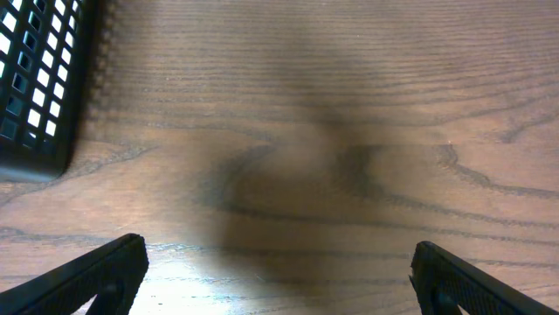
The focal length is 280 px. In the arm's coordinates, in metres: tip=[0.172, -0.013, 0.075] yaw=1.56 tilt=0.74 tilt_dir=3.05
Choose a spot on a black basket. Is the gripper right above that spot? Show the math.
Black basket: at (47, 27)
Where the gripper would land: (266, 254)
Offset right in the image ≈ -0.131 m
Offset up in the image ≈ 0.124 m
Image right, in the arm's axes = (cos(yaw), sin(yaw)) = (cos(1.56), sin(1.56)) = (0.011, 1.000)
Image up, in the arm's axes = (-sin(yaw), cos(yaw)) = (-1.000, 0.011)
Move = offset right * image right + offset up * image up = -0.131 * (0.011, 1.000) + 0.124 * (-1.000, 0.011) = (-0.125, -0.130) m
Target = tip + move = (0.172, -0.013) + (-0.125, -0.130) = (0.047, -0.143) m
Distance to move = sqrt((-0.125)^2 + (-0.130)^2) = 0.180 m
Lined up (within 0.02 m)? 0.180 >= 0.02, so no
